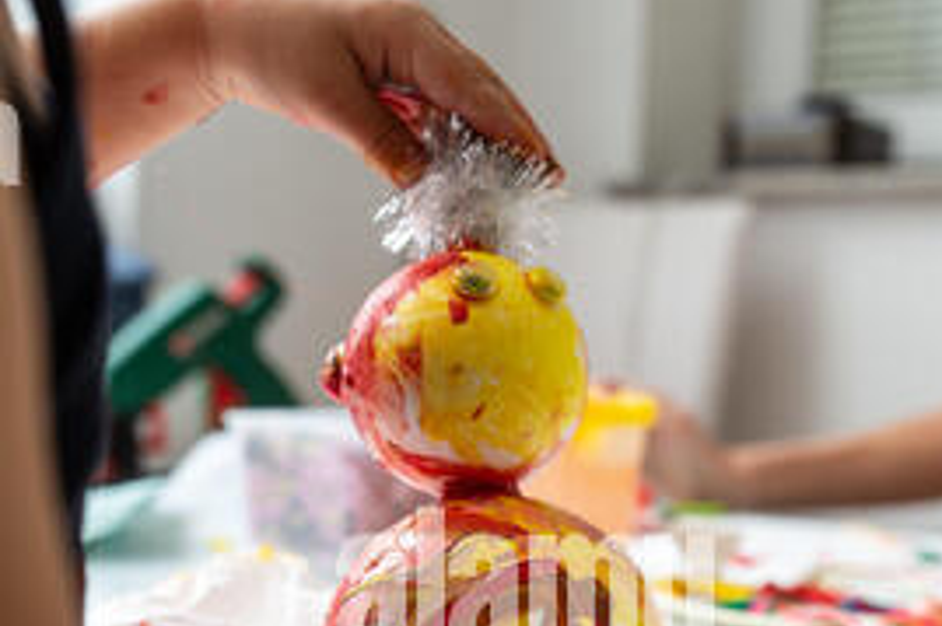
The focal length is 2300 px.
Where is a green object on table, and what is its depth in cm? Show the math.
Location: (197, 340)
Endpoints: (106, 379), (281, 295)
Span in pixels = sqrt((281 - 106)^2 + (379 - 295)^2) = 194 px
Real span: about 13.0 cm
Distance from the camera = focal length * real span / span in pixels = 2300 * 13.0 / 194 = 154.1 cm
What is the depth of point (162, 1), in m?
0.785
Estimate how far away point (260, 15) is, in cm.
78.0
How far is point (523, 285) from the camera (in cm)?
75.1
